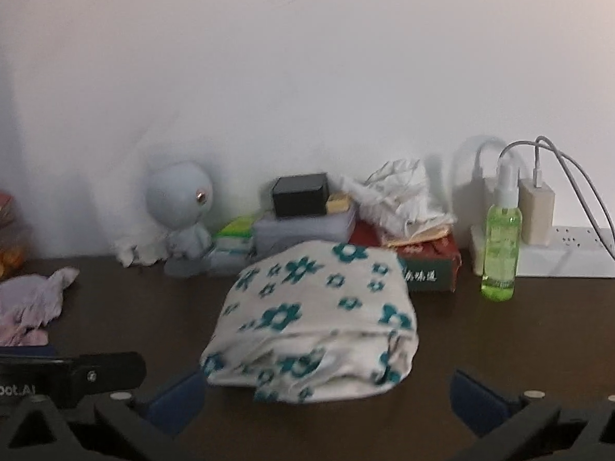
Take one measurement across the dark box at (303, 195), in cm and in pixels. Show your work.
Actual size ≈ 5.8 cm
Endpoints: (272, 198), (328, 193)
Apparent size = √((328 − 272)² + (198 − 193)²) = 56 px
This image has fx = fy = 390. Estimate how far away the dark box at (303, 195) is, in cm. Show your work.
Distance from the camera = focal length × actual size ÷ apparent size = 390 × 5.8 ÷ 56 = 40.4 cm
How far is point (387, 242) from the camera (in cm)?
38.0
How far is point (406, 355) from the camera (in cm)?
26.0
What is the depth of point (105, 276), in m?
0.488
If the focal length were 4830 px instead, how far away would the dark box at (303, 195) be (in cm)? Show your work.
Distance from the camera = focal length × actual size ÷ apparent size = 4830 × 5.8 ÷ 56 = 500.2 cm
